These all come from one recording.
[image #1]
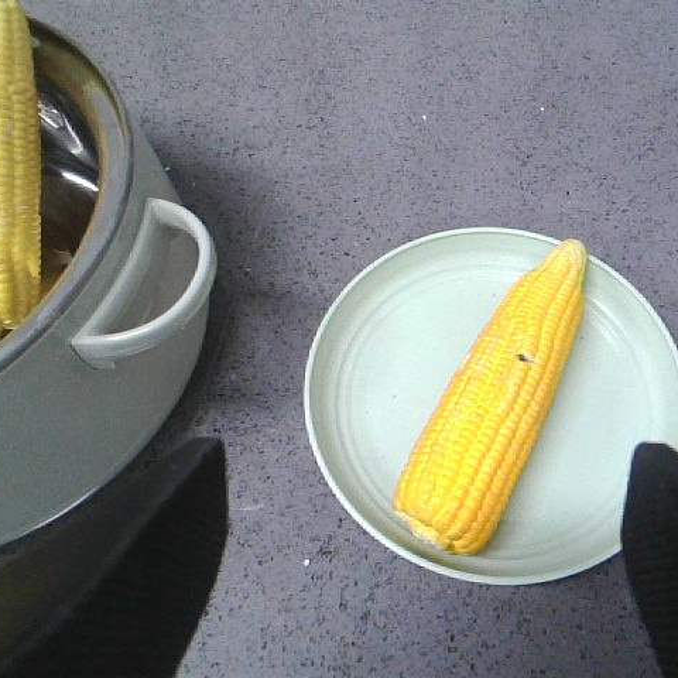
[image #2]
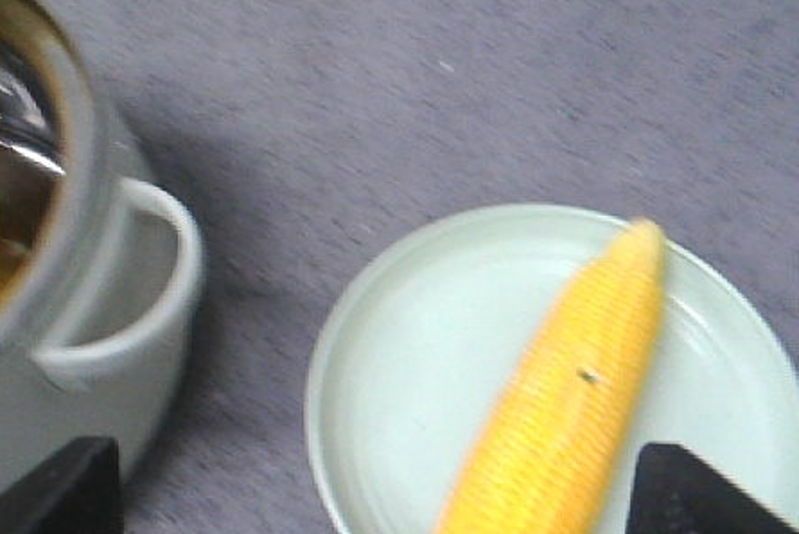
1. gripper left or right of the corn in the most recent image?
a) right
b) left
b) left
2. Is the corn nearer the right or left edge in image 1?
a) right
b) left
a) right
